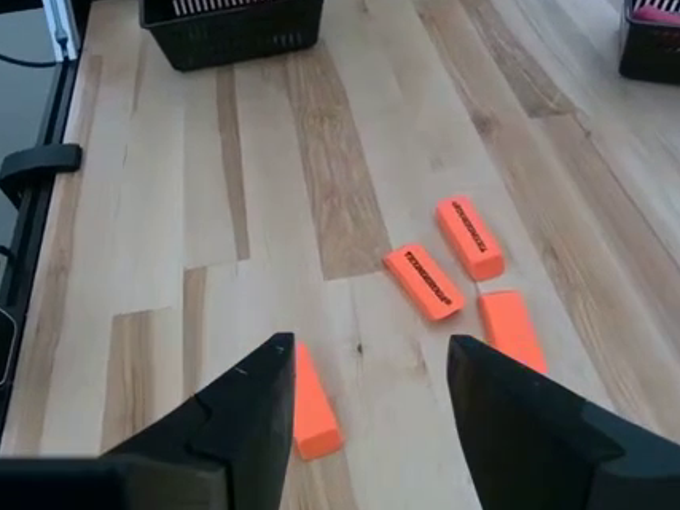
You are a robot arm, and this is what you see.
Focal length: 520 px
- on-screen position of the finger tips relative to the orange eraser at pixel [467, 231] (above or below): below
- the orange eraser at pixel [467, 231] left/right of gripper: right
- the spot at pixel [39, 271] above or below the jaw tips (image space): above
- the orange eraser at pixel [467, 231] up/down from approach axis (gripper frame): 35 mm down
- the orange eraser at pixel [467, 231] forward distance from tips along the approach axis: 211 mm
